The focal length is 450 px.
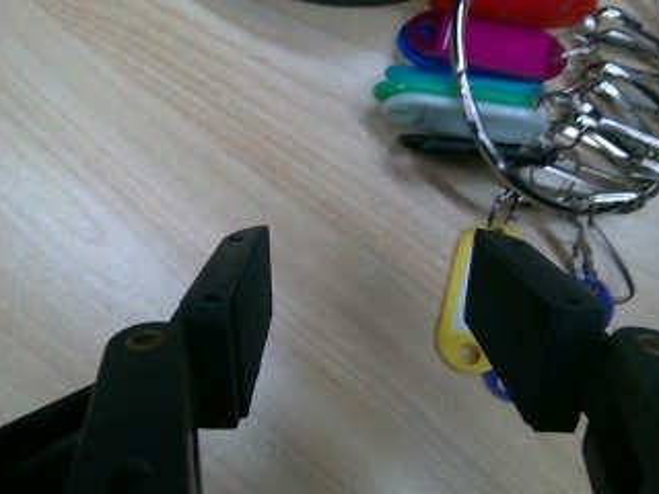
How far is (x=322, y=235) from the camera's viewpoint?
145mm

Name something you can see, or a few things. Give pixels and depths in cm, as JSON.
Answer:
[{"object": "key tags", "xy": [507, 122], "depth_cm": 12.4}]

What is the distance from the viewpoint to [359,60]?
0.146 m

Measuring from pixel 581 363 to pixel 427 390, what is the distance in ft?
0.260

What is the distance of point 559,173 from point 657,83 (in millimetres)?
47

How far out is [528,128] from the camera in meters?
0.125

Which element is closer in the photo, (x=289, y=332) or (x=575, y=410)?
(x=575, y=410)

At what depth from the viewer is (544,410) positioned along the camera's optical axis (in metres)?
0.073

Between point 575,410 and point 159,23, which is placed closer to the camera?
point 575,410

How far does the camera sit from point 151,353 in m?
0.062

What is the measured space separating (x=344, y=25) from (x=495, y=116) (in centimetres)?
5.9

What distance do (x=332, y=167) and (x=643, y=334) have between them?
3.89 inches

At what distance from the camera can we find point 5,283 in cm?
14.6

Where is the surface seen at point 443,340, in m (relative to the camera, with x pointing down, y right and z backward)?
(0.030, 0.036, -0.142)

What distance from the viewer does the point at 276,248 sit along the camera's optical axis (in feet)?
0.478

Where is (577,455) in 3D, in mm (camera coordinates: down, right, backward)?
(68, 81, -145)

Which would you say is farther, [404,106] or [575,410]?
[404,106]

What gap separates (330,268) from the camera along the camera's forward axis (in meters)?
0.145
